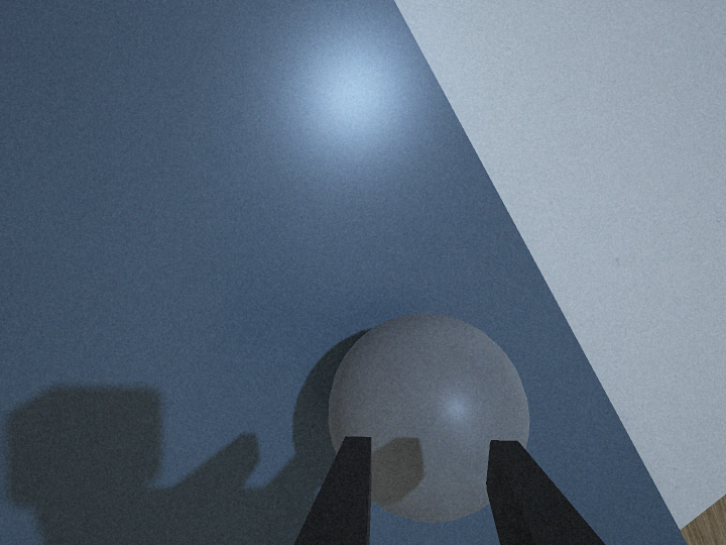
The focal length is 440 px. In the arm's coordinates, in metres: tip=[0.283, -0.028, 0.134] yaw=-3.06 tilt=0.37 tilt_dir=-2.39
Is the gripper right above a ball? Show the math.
Ball: pixel (428, 413)
Where the gripper would land: (380, 400)
Error right in the picture ≈ 0.011 m
Error up in the picture ≈ -0.001 m
Picture right, in the arm's axes = (cos(yaw), sin(yaw)) = (cos(-3.06), sin(-3.06)) = (-0.997, -0.082)
Picture up, in the arm's axes = (-sin(yaw), cos(yaw)) = (0.082, -0.997)
Move = error right * picture right + error up * picture up = 0.011 * (-0.997, -0.082) + (-0.001) * (0.082, -0.997) = (-0.011, 0.000) m
New position = tip + move = (0.283, -0.028) + (-0.011, 0.000) = (0.272, -0.028) m
Distance to move = sqrt((-0.011)^2 + 0.000^2) = 0.011 m
Lined up (within 0.02 m)? 0.011 < 0.02, so yes
